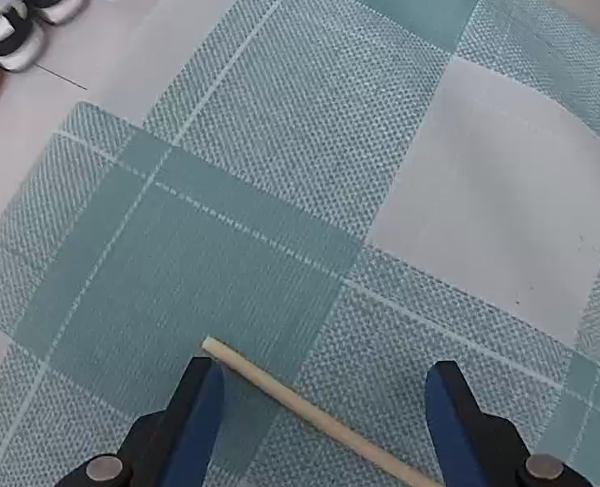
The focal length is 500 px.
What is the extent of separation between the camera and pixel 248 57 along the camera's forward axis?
0.147m

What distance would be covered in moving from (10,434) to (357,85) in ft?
0.474

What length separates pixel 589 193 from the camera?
139mm

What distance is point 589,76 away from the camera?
152 mm

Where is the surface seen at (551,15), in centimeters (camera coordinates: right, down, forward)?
(9.5, -8.9, 15.9)

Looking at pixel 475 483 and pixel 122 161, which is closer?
pixel 475 483

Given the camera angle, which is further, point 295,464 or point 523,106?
point 523,106

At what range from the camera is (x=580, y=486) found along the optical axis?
6.7cm

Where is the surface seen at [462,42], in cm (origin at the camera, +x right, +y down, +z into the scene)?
(5.4, -6.8, 15.2)

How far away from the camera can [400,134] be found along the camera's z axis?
0.142m

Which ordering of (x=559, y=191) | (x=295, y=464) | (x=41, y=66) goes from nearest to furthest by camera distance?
(x=295, y=464), (x=559, y=191), (x=41, y=66)

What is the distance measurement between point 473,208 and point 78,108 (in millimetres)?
124

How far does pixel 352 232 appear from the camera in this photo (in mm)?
134

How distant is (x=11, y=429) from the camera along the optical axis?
0.375 ft

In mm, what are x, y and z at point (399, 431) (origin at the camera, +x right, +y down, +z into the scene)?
(25, 49, 120)

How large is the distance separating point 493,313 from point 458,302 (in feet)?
0.036

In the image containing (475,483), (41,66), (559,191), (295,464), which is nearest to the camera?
(475,483)

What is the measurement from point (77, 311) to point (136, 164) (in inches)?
1.76

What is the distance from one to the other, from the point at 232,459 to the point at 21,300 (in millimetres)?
73

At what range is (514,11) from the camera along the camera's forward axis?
15.7cm

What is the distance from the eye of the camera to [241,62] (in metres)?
0.146

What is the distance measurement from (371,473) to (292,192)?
78mm

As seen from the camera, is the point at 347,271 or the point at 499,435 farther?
the point at 347,271
